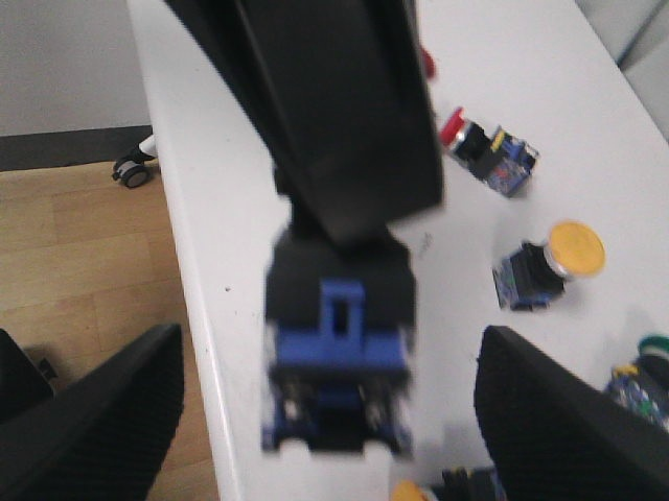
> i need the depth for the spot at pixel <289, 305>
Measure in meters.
About 0.114 m.
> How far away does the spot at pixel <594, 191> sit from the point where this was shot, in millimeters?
That's 462 mm.
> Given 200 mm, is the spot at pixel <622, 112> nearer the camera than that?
no
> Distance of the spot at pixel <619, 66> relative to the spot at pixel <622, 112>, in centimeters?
Straight line: 8.1 cm.
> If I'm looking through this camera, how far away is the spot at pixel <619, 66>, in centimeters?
Roughly 56.3 cm from the viewpoint.
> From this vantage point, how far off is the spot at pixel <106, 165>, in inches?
Close to 48.1 in.
